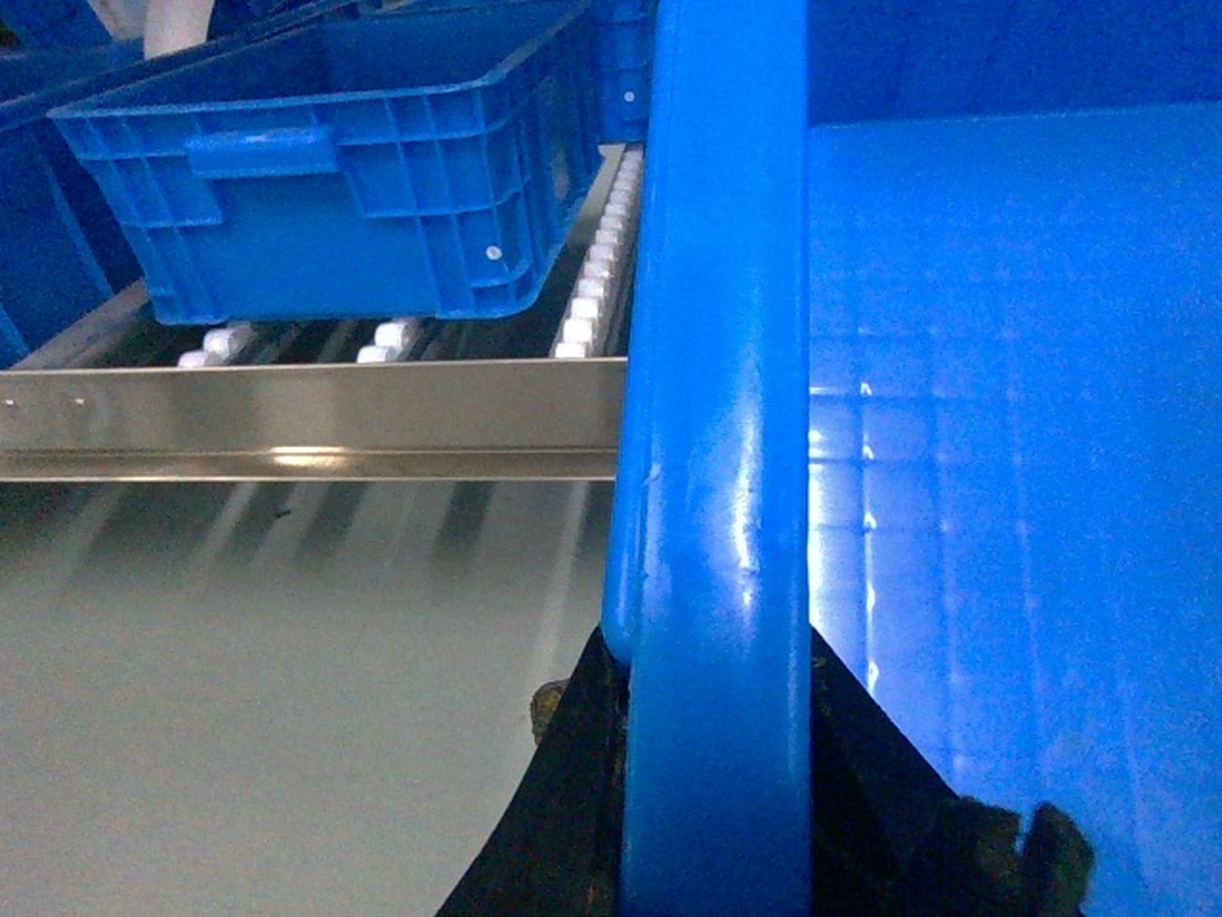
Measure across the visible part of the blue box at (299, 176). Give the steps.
True size ≈ 44.8 cm
Edges: (104, 192), (597, 153)
Size in the image = √((597 − 104)² + (192 − 153)²) = 495 px
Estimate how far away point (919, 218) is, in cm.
26.5
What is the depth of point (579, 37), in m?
0.711
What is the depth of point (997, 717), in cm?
20.4
